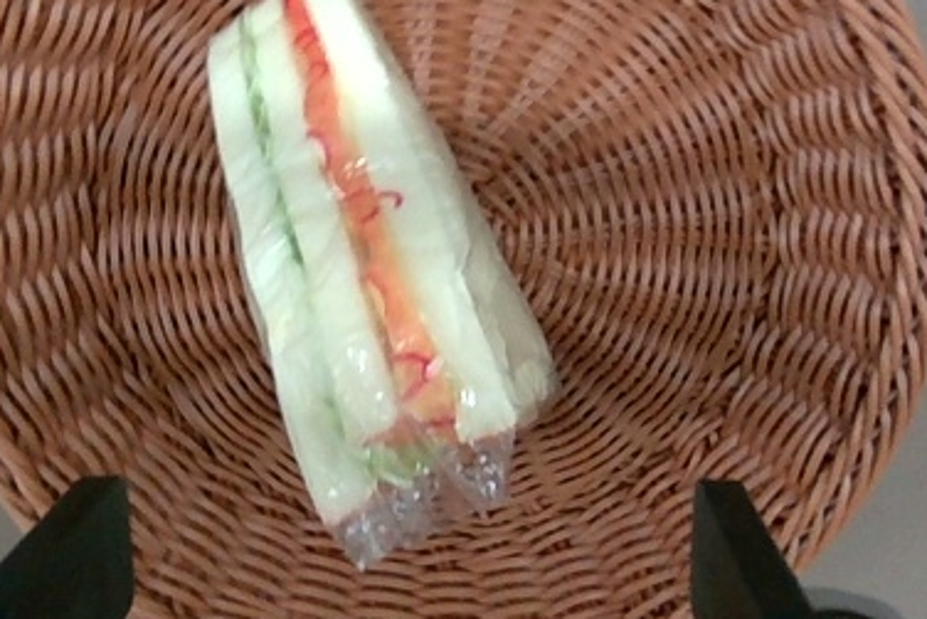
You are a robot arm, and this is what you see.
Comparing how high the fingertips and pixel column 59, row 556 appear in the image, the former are higher.
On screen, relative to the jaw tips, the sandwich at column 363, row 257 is higher.
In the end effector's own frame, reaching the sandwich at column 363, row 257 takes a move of 0.02 m to the left, 0.03 m up and 0.06 m forward.
